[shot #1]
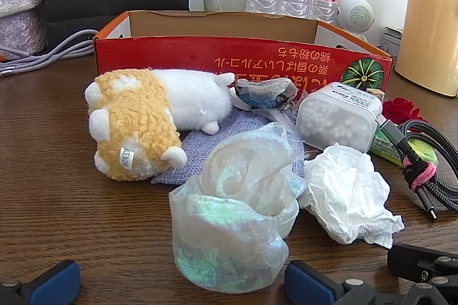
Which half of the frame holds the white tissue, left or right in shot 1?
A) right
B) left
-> A
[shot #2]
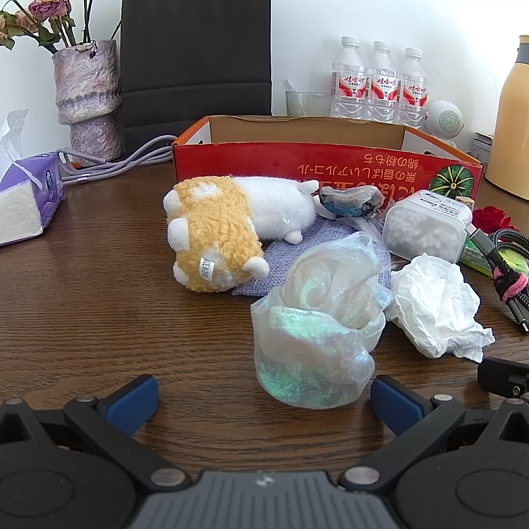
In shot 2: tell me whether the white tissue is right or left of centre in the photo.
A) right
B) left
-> A
